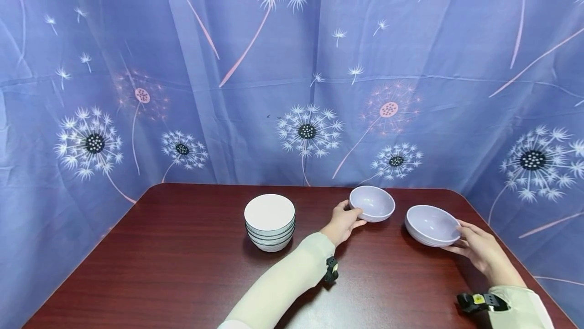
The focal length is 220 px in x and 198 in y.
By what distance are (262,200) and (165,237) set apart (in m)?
0.290

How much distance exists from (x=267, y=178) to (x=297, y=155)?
0.462 feet

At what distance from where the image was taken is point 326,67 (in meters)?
0.461

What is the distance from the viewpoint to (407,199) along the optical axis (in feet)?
2.233

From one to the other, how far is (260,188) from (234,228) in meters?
0.183

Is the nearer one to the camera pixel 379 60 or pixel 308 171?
pixel 379 60

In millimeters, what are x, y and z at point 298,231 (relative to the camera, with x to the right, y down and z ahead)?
(24, 196, 566)

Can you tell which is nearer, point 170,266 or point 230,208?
point 170,266

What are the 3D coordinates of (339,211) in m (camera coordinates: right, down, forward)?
(0.120, 0.124, 0.517)

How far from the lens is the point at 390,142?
0.579 meters

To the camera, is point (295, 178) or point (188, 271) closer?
point (188, 271)

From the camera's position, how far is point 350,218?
483 millimetres

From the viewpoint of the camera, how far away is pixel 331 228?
1.480ft

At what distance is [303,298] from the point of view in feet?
1.444

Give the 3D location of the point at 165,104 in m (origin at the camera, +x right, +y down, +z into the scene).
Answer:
(-0.317, -0.171, 0.555)

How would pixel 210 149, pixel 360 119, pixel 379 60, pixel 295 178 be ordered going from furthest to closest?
pixel 295 178 → pixel 210 149 → pixel 360 119 → pixel 379 60

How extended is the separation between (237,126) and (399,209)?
533 mm

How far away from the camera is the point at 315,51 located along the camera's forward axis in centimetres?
45.4

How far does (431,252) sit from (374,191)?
0.642 ft

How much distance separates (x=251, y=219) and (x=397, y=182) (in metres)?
0.480

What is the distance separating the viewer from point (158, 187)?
28.69 inches

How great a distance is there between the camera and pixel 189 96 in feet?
1.747

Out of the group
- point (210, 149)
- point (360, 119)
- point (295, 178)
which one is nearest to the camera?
point (360, 119)
